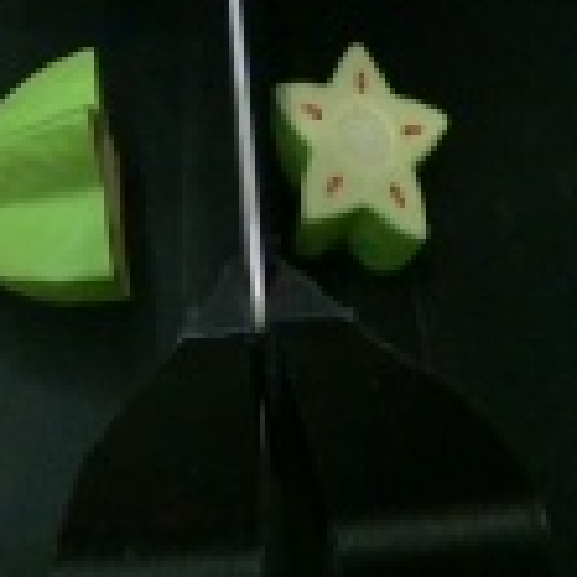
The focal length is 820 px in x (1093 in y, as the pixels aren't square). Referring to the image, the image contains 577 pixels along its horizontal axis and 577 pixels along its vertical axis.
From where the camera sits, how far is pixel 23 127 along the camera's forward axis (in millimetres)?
187

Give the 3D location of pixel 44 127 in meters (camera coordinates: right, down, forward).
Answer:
(-0.057, -0.028, 0.185)

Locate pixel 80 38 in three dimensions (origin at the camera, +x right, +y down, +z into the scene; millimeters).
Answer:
(-64, -57, 242)

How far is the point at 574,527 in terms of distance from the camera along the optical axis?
0.23 metres

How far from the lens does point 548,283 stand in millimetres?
257

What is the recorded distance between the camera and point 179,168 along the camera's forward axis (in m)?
0.24

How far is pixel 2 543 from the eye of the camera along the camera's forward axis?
7.61 inches

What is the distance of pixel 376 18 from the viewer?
276 mm

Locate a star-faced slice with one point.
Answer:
(361,153)

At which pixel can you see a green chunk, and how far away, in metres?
[44, 184], 0.187 metres

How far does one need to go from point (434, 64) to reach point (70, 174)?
0.14 metres

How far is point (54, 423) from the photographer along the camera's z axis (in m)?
0.20

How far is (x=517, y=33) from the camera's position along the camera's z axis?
0.944ft

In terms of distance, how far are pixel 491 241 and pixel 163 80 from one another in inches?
4.24
